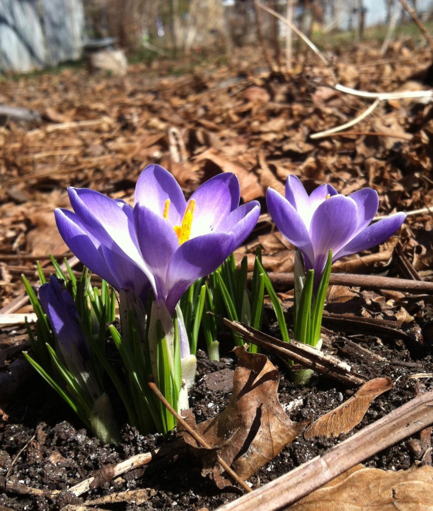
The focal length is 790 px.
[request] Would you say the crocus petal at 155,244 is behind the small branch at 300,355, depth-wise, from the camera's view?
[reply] No
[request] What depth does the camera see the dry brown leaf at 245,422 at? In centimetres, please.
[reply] 32 cm
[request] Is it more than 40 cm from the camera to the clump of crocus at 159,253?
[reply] No
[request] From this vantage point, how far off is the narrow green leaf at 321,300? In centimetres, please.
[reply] 35 cm
